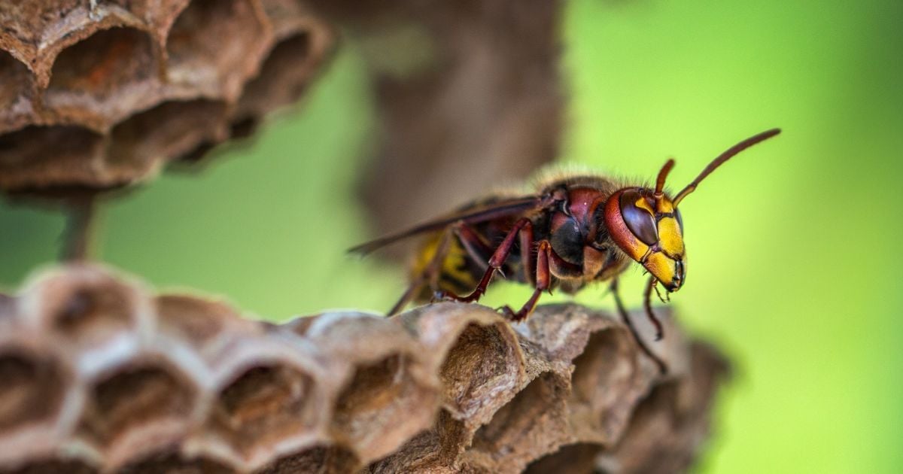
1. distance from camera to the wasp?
Estimated at 2.8 inches.
